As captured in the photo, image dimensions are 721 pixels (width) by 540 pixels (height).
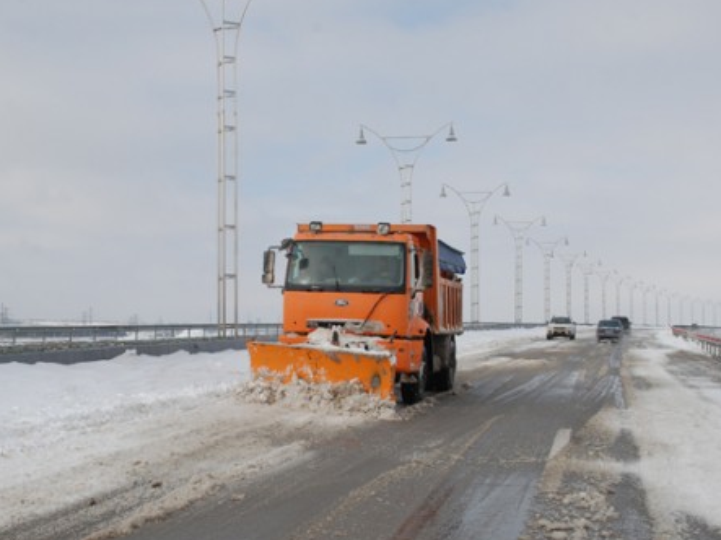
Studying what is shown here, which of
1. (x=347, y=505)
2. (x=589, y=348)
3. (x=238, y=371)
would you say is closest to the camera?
(x=347, y=505)

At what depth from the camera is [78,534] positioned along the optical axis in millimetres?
5818

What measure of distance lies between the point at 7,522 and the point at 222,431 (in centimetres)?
478

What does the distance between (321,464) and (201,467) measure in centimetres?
122

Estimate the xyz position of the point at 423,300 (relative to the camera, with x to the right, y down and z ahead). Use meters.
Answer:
(1.17, 0.56, 15.76)

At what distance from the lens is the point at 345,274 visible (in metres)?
14.5

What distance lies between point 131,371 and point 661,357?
23.5 meters

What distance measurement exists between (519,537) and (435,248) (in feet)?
34.9

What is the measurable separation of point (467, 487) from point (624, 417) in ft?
21.2

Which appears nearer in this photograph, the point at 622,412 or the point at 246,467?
the point at 246,467

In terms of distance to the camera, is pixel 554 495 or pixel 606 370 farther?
pixel 606 370

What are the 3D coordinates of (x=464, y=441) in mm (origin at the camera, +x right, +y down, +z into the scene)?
(1281, 2113, 10444)

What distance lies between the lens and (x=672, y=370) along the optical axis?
26340 mm

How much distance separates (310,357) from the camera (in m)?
13.5

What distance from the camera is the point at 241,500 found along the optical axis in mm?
6952

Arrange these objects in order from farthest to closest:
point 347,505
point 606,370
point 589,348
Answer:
point 589,348 → point 606,370 → point 347,505

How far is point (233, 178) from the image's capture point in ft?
93.8

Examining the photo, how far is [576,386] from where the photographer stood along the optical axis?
772 inches

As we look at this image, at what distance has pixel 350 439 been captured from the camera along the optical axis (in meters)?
10.4

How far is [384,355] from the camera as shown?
13013mm

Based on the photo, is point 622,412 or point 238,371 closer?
point 622,412

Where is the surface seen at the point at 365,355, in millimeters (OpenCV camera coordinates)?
(75, 1314, 13066)

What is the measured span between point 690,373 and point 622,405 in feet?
36.1
